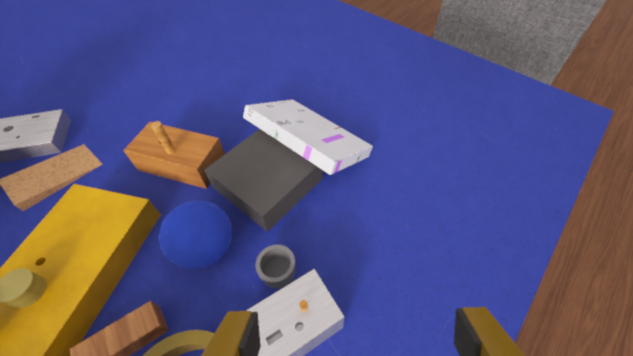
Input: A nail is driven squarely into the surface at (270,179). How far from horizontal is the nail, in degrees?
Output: 90
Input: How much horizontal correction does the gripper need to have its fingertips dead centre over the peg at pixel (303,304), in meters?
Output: 0.059
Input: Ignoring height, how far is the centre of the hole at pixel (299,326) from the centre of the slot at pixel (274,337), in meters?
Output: 0.021
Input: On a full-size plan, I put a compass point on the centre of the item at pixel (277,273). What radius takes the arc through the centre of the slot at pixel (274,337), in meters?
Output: 0.069
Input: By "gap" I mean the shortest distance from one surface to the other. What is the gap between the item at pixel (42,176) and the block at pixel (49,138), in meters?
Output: 0.008
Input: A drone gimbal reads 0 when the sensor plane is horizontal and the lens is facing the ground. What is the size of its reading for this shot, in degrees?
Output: 36
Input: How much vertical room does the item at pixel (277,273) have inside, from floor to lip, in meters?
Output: 0.022
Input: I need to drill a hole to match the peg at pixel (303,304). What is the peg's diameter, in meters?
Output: 0.007
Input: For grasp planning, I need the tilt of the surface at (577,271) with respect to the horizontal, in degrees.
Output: 0
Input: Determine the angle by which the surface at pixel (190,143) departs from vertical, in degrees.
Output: 90
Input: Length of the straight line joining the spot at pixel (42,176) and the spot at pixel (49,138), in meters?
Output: 0.056
